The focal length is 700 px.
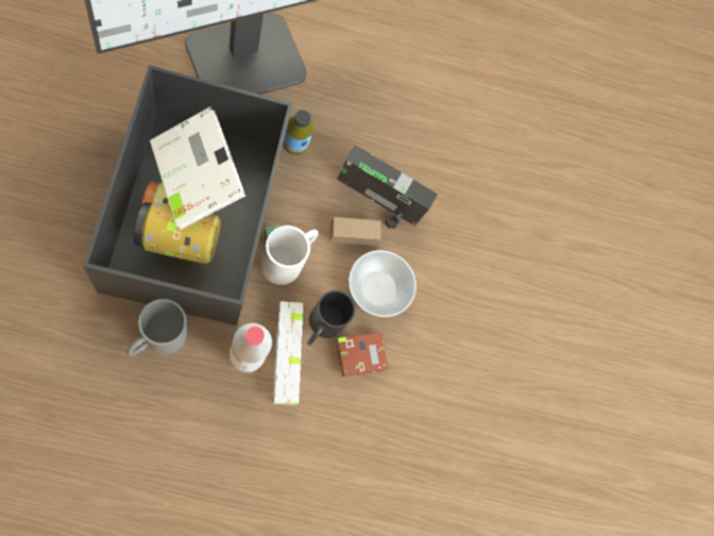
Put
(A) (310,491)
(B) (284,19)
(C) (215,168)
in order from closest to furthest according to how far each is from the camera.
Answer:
(C) (215,168)
(A) (310,491)
(B) (284,19)

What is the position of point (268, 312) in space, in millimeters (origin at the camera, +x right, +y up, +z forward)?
(-166, -82, 1309)

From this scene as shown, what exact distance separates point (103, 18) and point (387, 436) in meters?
0.873

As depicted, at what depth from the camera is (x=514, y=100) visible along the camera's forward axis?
156.0 centimetres

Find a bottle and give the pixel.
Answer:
(298,133)

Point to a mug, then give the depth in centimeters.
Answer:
(333, 313), 133.2 centimeters

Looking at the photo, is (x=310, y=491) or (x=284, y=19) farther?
(x=284, y=19)

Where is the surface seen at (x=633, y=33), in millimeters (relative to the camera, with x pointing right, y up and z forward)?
(641, 545, 1683)

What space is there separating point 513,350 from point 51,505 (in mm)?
881

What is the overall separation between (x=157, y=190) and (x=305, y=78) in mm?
420

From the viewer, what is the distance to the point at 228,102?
1.275 m

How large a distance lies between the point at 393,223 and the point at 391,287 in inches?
5.26

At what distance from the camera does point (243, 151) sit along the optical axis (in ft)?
4.548

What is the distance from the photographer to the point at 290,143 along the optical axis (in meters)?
1.368

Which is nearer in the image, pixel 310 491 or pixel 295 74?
pixel 310 491

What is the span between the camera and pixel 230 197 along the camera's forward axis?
1135 mm

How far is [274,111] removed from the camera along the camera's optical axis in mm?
1275

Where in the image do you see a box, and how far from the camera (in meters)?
(361, 354), 1.298 meters

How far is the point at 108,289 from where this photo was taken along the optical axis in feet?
3.972

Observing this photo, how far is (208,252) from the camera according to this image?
1.174 m
